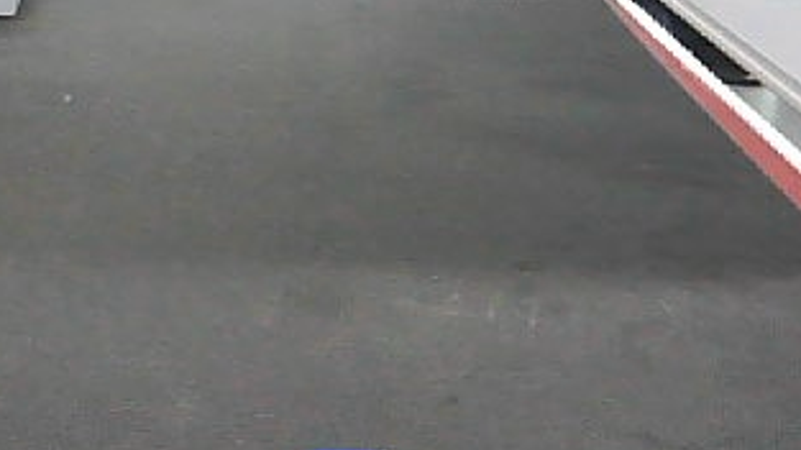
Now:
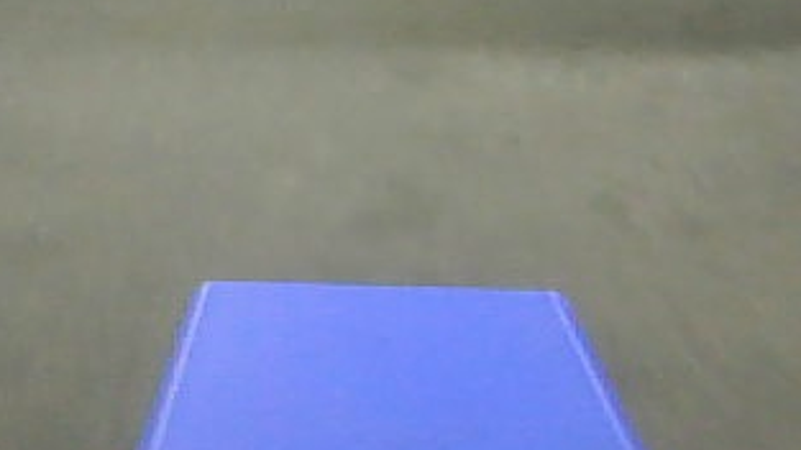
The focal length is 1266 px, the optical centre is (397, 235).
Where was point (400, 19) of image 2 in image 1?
[301, 226]
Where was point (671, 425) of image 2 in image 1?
out of view
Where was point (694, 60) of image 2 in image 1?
[674, 287]
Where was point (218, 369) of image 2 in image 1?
out of view
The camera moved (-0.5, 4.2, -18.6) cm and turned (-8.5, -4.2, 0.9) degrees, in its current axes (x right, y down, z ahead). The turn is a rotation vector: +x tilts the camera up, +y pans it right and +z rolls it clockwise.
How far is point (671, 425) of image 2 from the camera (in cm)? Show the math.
Same point in image 1: out of view, so can't triangulate
Depth ≈ 48.6 cm
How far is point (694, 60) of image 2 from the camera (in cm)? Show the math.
Same point in image 1: (674, 287)
Lens distortion: small
Without the rotation = (674, 287) rotated by (8.5, 4.2, -0.9) degrees = (774, 93)
Shift in x = 774 - 694 = 80 px
Pixels from centre = 774 - 397 = 377 px
Depth = (focal length * move right - pixels from centre * move ahead) / shift = (1266 * (-0.5) - 377 * (-18.6)) / 80 = (-633 - (-7012.2)) / 80 = 6379.2 / 80 = 79.7 cm
